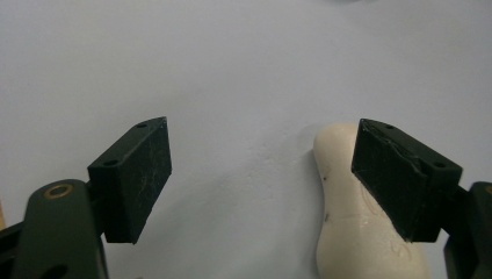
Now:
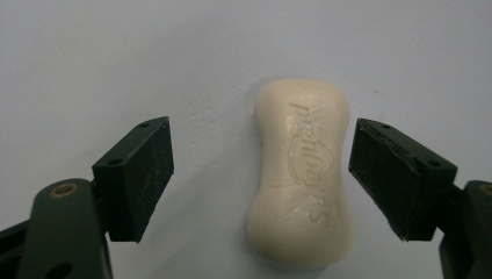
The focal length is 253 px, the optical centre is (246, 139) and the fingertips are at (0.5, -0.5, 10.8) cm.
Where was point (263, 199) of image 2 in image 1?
[338, 229]
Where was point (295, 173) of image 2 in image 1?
[370, 204]
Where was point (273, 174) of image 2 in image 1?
[346, 205]
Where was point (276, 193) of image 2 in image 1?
[354, 222]
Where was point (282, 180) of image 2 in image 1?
[358, 210]
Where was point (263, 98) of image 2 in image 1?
[325, 135]
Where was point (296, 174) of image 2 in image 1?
[371, 205]
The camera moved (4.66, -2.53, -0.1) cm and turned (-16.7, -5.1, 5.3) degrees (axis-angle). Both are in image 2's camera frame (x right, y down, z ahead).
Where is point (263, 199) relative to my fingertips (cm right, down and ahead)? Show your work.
Match in image 1: (338, 229)
Lens distortion: small
With the camera's turn undone = (338, 229) rotated by (16.7, 5.1, -5.3) degrees = (363, 144)
Parallax in x = 363 - 263 = 100 px
Pixels from centre = 363 - 246 = 117 px
Depth = (focal length * move right - pixels from centre * move ahead) / parallax = (253 * 4.66 - 117 * (-0.1)) / 100 = (1178.98 - (-11.7)) / 100 = 1190.68 / 100 = 11.9 cm
Right of the camera = (x - centre x) * depth / focal length = (263 - 246) * 11.9 / 253 = 0.8 cm
Down from the camera = (y - centre y) * depth / focal length = (199 - 139) * 11.9 / 253 = 2.8 cm
Offset = (right, down, depth) - fingertips = (0.8, 2.8, 11.9) - (0.5, -0.5, 10.8) = (0.3, 3.3, 1.1) cm
Between the fingers? no
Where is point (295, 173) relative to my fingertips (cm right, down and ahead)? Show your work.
Match in image 1: (370, 204)
Lens distortion: small
With the camera's turn undone = (370, 204) rotated by (16.7, 5.1, -5.3) degrees = (398, 117)
Parallax in x = 398 - 295 = 103 px
Pixels from centre = 398 - 246 = 152 px
Depth = (focal length * move right - pixels from centre * move ahead) / parallax = (253 * 4.66 - 152 * (-0.1)) / 103 = (1178.98 - (-15.2)) / 103 = 1194.18 / 103 = 11.6 cm
Right of the camera = (x - centre x) * depth / focal length = (295 - 246) * 11.6 / 253 = 2.2 cm
Down from the camera = (y - centre y) * depth / focal length = (173 - 139) * 11.6 / 253 = 1.6 cm
Offset = (right, down, depth) - fingertips = (2.2, 1.6, 11.6) - (0.5, -0.5, 10.8) = (1.7, 2.1, 0.8) cm
Between the fingers? no
